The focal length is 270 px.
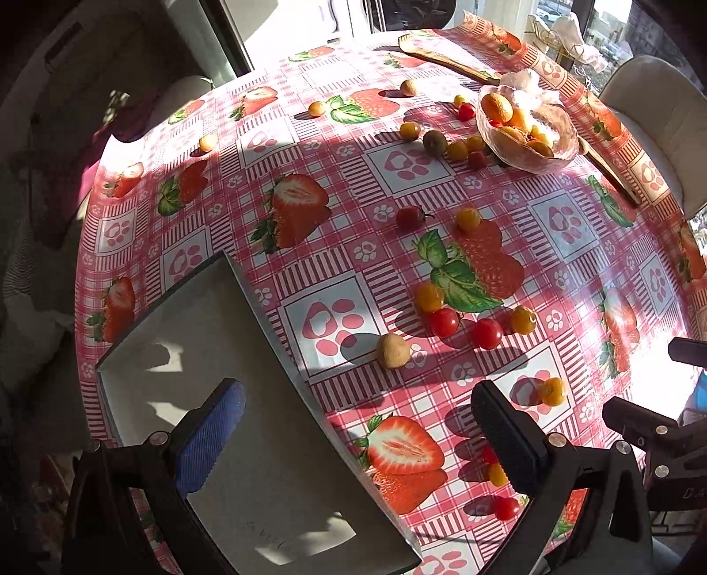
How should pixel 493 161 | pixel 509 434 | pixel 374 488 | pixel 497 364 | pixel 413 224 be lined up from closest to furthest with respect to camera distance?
pixel 509 434 < pixel 374 488 < pixel 497 364 < pixel 413 224 < pixel 493 161

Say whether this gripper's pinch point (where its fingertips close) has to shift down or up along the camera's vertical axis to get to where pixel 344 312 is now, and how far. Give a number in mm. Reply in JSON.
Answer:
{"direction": "up", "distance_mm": 26}

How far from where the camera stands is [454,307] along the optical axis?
209mm

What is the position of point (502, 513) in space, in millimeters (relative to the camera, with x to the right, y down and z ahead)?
(117, 169, 145)

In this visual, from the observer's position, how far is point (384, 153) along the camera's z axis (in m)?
0.26

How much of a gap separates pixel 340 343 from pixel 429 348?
7.0cm

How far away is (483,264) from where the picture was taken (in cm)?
21.5

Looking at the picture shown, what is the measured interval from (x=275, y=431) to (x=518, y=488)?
0.18 m

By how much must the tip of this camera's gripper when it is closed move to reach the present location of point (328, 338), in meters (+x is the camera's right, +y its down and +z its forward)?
(-0.022, -0.006, 0.083)

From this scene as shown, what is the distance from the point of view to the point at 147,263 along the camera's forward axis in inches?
10.27

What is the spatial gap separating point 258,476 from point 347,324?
15.1 cm

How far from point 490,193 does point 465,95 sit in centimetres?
18.6

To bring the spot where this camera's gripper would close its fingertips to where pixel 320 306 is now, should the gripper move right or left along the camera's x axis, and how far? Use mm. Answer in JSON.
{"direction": "left", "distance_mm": 29}

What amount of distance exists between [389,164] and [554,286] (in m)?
0.20

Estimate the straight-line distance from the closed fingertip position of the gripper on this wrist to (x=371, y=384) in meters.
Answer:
0.08

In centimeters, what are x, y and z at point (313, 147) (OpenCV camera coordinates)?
(-4.8, -17.3, 27.1)

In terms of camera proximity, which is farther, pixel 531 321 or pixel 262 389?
pixel 262 389

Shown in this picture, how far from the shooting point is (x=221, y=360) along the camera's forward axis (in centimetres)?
21.4

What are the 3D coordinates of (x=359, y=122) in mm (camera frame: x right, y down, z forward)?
(4, -213, 274)

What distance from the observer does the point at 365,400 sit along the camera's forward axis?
0.653 feet

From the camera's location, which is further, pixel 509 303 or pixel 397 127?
pixel 397 127

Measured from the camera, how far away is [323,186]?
0.830ft

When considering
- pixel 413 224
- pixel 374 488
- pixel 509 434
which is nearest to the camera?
pixel 509 434

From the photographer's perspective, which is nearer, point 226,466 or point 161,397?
point 226,466

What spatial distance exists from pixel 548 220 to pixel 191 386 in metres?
0.38

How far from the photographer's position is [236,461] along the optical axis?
18.9cm

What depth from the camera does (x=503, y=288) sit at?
20.8cm
